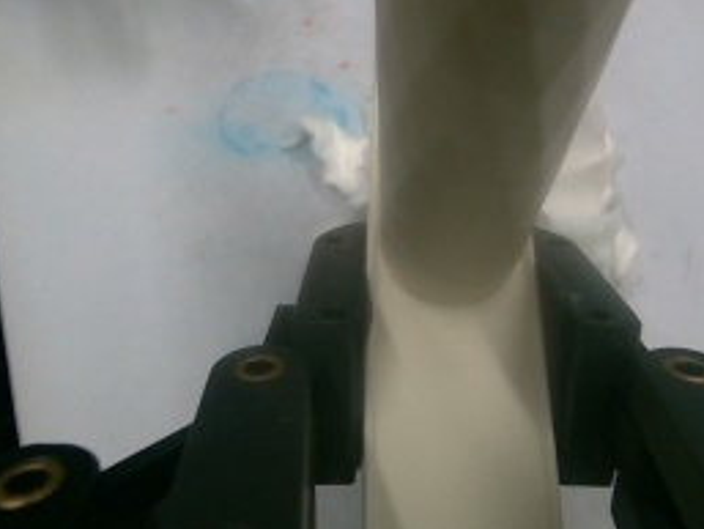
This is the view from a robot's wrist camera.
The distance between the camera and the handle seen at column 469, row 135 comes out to 2.6 inches.
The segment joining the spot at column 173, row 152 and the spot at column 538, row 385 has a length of 6.8 inches.
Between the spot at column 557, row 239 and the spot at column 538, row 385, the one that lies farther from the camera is the spot at column 557, row 239.
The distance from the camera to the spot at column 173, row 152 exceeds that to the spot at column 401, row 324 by 5.1 inches.
